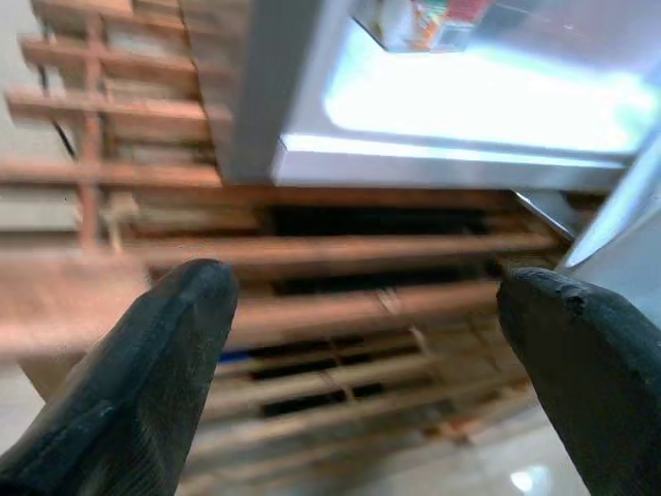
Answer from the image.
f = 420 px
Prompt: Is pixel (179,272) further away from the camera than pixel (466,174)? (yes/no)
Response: No

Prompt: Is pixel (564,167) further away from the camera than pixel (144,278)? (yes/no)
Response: Yes

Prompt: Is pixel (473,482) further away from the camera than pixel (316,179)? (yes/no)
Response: Yes

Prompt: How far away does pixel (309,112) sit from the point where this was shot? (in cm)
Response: Its depth is about 18.0 centimetres.

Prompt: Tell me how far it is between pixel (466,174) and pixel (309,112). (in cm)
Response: They're about 11.6 centimetres apart.

